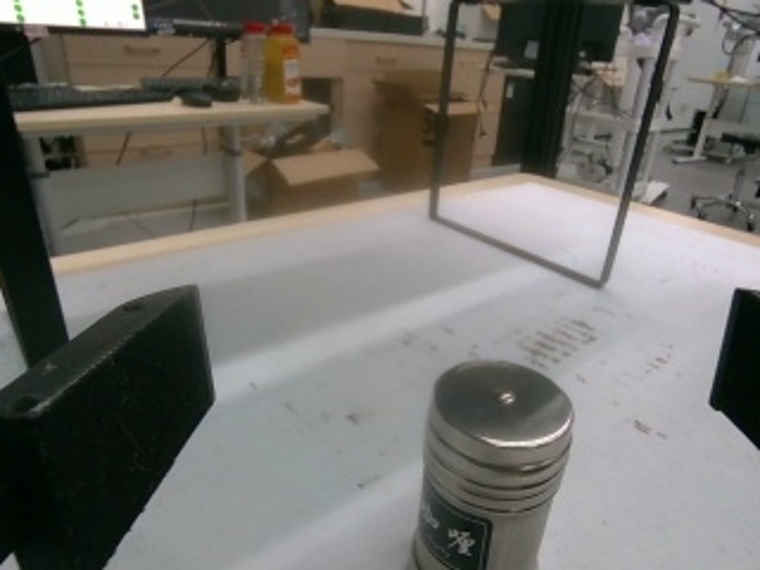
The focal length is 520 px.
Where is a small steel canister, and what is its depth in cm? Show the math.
Location: (502, 409)
Endpoints: (425, 461), (562, 477)
Size in the image = √((562 - 425)² + (477 - 461)²) = 138 px
Real size ≈ 3.8 cm
Distance = focal length · real size / size in the image = 520 · 3.8 / 138 = 14.3 cm
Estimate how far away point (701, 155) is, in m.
3.971
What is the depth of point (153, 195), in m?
1.671
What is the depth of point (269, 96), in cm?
149.5
